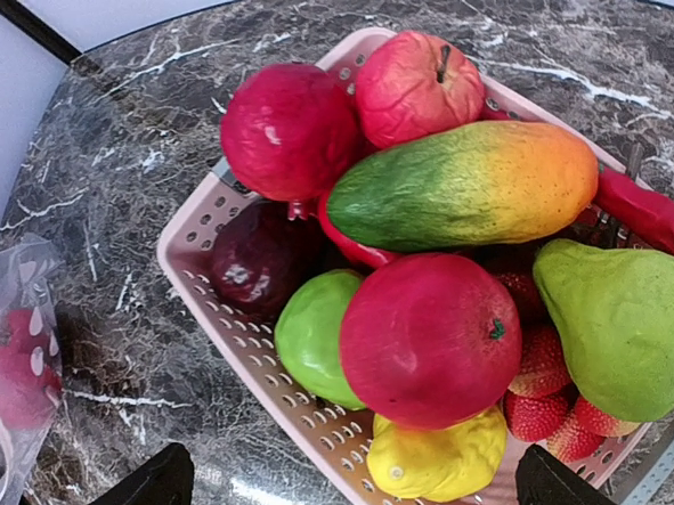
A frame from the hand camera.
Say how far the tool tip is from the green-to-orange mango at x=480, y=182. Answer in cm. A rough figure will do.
10
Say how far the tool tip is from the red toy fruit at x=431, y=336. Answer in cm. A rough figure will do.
6
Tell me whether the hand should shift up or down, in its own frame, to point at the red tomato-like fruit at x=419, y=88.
up
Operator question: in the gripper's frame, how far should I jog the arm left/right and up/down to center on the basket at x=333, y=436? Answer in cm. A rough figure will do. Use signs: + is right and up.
-1, -7
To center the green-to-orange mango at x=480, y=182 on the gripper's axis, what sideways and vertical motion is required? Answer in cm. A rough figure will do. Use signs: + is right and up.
4, 6
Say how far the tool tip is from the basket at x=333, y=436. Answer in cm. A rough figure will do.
11
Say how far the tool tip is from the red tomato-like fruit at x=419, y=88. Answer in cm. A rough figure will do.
15
